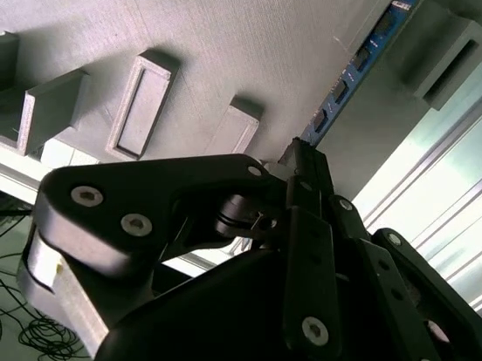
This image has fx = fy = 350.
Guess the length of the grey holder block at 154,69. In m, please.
0.059
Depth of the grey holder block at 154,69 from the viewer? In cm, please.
16.0
